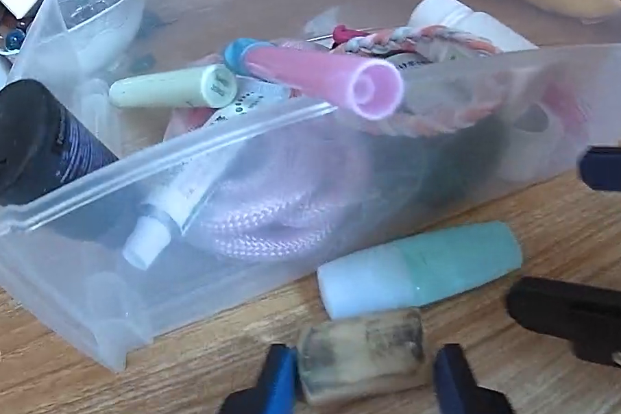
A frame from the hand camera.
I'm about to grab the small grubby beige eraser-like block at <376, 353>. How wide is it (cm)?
2.4 centimetres
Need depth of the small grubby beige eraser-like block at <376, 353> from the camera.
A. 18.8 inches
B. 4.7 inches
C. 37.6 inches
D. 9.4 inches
B
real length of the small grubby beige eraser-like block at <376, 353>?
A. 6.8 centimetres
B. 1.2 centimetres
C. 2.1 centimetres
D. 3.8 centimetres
D
